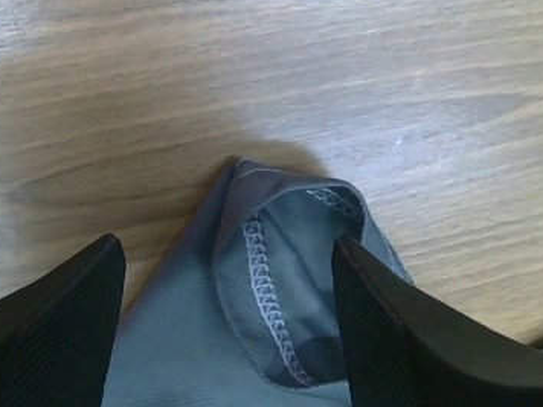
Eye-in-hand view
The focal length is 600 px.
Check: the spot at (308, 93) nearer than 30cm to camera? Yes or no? yes
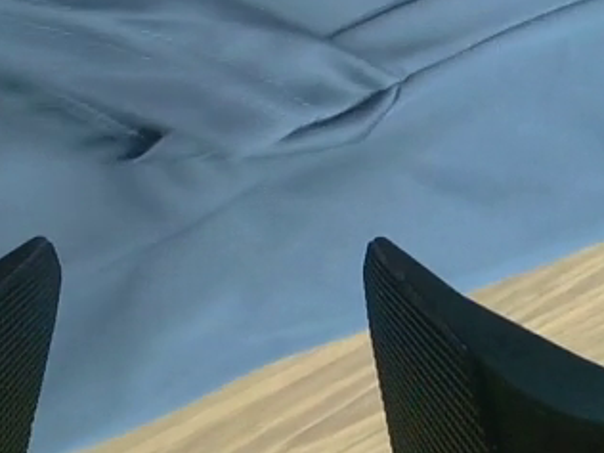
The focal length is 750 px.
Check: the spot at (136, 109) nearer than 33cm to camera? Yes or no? yes
